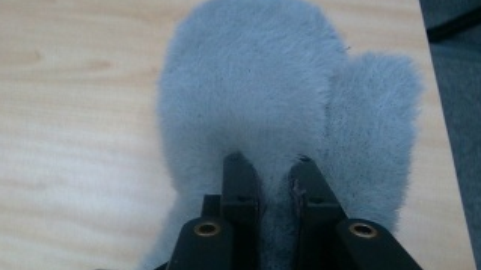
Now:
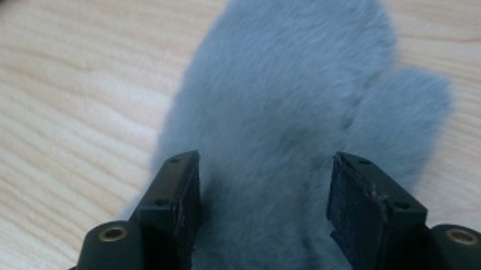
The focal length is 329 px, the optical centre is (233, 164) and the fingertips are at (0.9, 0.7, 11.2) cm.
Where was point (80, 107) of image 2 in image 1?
[42, 228]
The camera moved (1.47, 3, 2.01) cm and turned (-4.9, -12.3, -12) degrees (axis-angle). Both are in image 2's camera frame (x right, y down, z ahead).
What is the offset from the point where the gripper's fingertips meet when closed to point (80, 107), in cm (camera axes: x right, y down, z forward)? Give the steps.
Same point in image 1: (42, 228)
Lens distortion: small
With the camera's turn undone = (42, 228) rotated by (4.9, 12.3, 12) degrees = (123, 165)
Disparity in y = 165 - 107 = 58 px
Pixels from centre = 165 - 164 = 1 px
Depth = (focal length · move down - pixels from centre · move ahead) / disparity = (329 · 3 - 1 · 2.01) / 58 = (987 - 2.01) / 58 = 984.99 / 58 = 17.0 cm
Right of the camera = (x - centre x) · depth / focal length = (80 - 233) · 17.0 / 329 = -7.9 cm
Down from the camera = (y - centre y) · depth / focal length = (107 - 164) · 17.0 / 329 = -2.9 cm
Offset = (right, down, depth) - fingertips = (-7.9, -2.9, 17.0) - (0.9, 0.7, 11.2) = (-8.8, -3.6, 5.8) cm
Between the fingers? no
